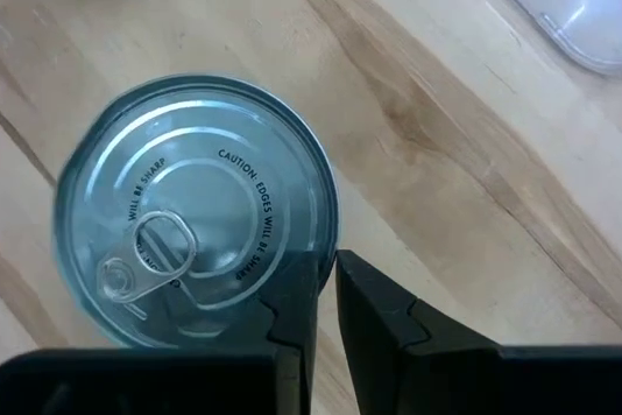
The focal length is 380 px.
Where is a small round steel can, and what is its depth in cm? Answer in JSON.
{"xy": [197, 196], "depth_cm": 12.5}
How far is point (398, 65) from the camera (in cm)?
14.3
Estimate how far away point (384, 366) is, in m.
0.066
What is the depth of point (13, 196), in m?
0.147
